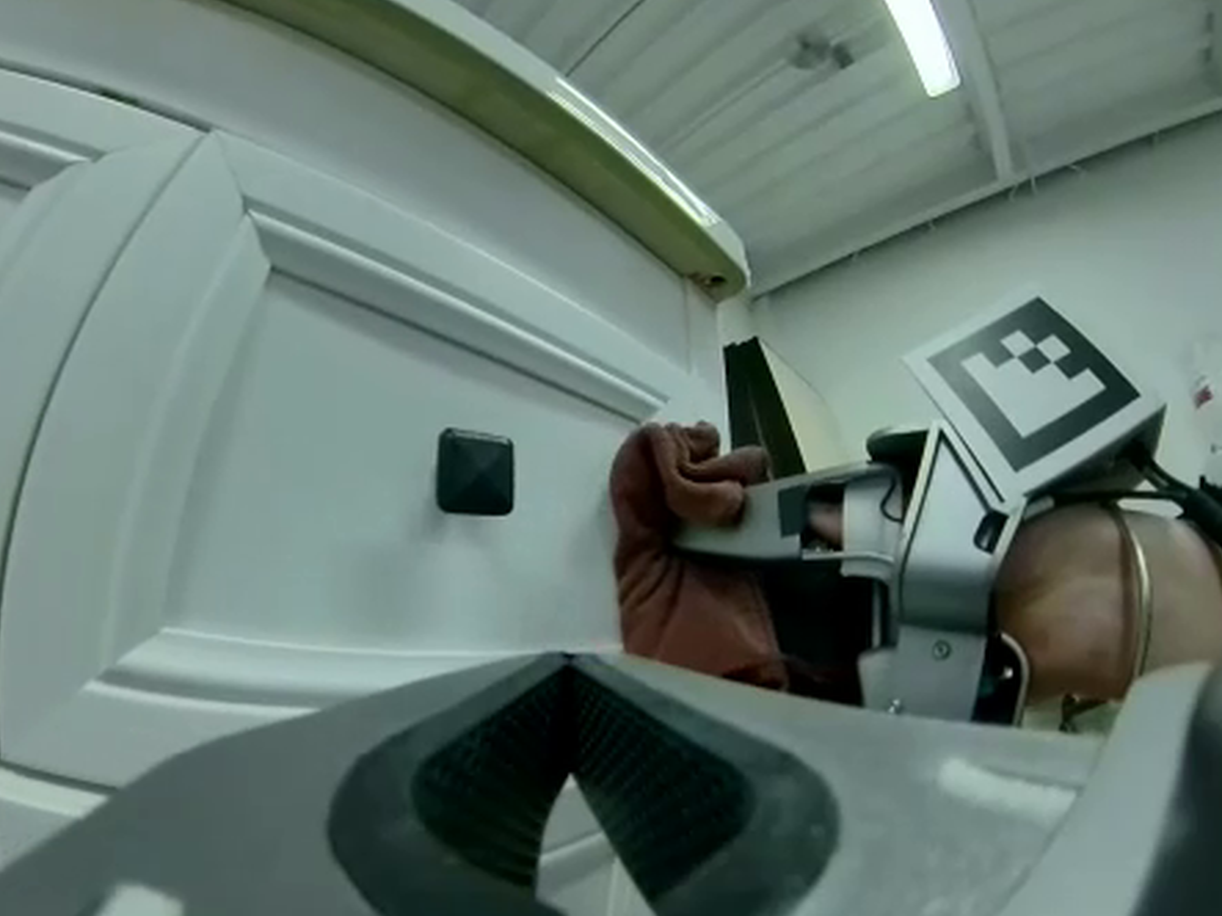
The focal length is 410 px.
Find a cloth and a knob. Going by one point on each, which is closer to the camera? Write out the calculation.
Cloth: at (679, 566), depth ~ 18.9 cm
Knob: at (473, 470), depth ~ 14.8 cm
Comparison: 14.8 < 18.9
Closer: knob
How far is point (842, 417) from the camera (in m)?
2.16
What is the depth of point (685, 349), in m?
0.29
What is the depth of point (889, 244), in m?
2.09
